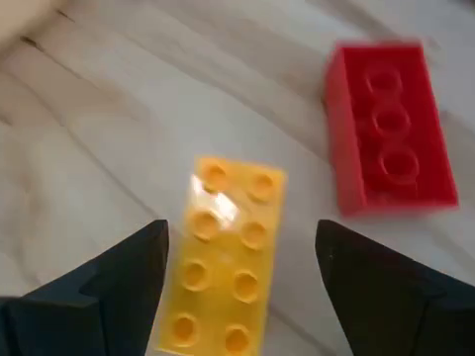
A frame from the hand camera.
TCP approach offset of the red brick near x=388, y=130 - 0.6 inches
gripper-frame vertical shift to the yellow brick near x=225, y=259 - 0.1 inches down
the red brick near x=388, y=130 left/right of gripper - right
wrist cam up-down from the gripper's centerline to the red brick near x=388, y=130 - 1.3 inches up
